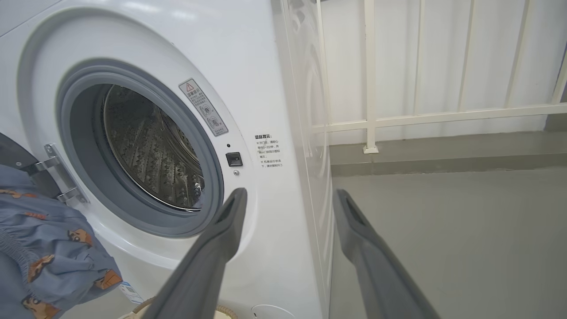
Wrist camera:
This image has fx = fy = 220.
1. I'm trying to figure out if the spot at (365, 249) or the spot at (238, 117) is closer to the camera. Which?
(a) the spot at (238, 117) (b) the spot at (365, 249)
b
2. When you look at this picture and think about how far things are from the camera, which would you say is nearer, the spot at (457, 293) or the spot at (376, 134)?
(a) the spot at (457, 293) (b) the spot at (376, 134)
a
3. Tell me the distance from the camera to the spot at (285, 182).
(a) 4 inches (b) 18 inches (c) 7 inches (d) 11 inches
d
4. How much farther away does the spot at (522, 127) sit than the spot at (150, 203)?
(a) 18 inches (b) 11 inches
a
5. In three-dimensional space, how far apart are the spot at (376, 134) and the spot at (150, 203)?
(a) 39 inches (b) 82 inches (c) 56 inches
a
